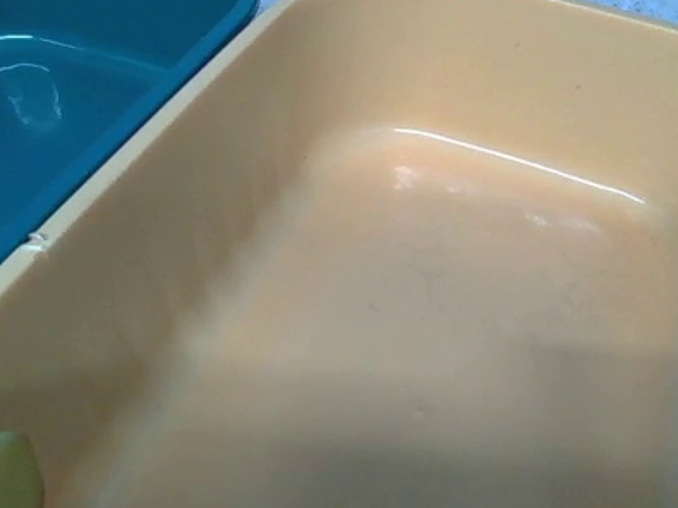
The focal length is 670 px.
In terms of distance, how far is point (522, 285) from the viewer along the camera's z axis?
0.694ft

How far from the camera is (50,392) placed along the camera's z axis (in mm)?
150

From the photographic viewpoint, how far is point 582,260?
8.59 inches

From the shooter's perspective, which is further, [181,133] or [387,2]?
[387,2]

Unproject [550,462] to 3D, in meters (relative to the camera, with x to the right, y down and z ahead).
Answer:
(0.055, 0.054, 0.175)

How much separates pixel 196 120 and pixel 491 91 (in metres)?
0.112

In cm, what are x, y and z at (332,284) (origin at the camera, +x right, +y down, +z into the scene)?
(-0.2, 0.9, 21.0)

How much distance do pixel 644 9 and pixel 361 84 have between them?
0.615 ft

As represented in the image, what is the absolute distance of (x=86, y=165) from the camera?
0.499 feet

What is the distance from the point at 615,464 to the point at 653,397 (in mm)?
25

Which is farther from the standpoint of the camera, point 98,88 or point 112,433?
point 98,88

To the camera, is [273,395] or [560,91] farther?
[560,91]

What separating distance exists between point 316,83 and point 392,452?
0.123 metres

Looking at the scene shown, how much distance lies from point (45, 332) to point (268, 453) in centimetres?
6.5

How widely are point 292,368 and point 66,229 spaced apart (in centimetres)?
7.7

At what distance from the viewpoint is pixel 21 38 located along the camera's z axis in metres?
0.283

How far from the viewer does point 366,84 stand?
9.43 inches

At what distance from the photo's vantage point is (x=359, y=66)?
23.4 cm

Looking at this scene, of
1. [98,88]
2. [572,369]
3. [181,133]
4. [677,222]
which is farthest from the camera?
[98,88]

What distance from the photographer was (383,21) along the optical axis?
22.6 centimetres

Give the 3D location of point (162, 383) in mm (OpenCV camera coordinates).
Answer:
(-48, 35, 185)

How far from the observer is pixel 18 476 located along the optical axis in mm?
92

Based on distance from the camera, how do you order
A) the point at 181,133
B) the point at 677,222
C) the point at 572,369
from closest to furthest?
1. the point at 181,133
2. the point at 572,369
3. the point at 677,222
